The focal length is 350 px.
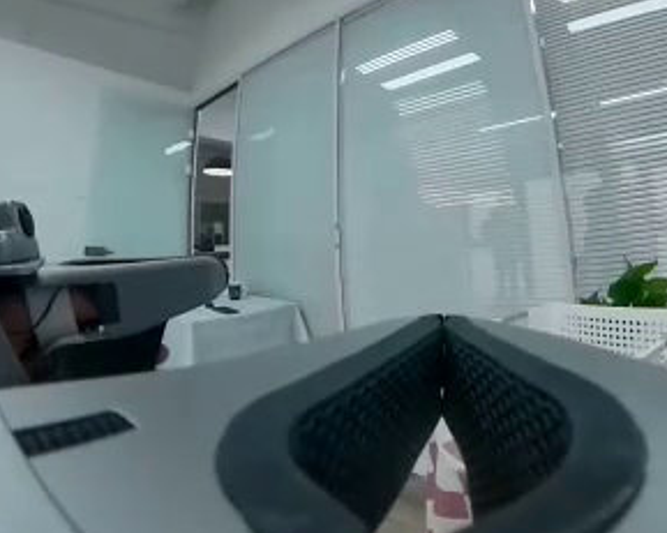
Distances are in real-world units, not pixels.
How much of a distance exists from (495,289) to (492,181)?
0.418 metres

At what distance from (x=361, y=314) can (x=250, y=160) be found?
4.451 ft

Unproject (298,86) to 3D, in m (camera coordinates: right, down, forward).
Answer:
(-0.264, -1.073, 2.009)

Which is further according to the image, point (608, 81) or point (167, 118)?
point (167, 118)

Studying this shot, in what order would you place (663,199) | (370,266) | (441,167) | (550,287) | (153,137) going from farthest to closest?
(153,137) → (370,266) → (441,167) → (550,287) → (663,199)

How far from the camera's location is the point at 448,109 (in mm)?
1282

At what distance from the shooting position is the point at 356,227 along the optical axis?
1740 mm

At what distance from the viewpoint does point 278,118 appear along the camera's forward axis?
217.1 centimetres

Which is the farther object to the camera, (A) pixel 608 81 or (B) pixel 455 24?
(B) pixel 455 24

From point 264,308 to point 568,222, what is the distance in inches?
62.42

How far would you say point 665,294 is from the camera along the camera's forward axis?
59.1cm

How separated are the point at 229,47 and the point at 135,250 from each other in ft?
6.324

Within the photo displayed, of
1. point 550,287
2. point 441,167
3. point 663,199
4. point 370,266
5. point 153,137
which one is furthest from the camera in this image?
point 153,137

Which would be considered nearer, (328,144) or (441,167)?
(441,167)

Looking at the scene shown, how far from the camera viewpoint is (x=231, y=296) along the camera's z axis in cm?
227.5

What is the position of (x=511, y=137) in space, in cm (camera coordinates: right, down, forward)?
(64.2, -45.8, 110.3)

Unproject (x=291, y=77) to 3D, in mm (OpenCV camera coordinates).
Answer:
(-323, -1161, 2055)

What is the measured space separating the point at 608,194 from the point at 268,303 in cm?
183.1

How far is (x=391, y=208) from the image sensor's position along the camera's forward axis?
61.73 inches

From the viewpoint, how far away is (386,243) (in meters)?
1.610

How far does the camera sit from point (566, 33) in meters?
0.860

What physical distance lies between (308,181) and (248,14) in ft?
5.765

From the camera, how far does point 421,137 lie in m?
1.403
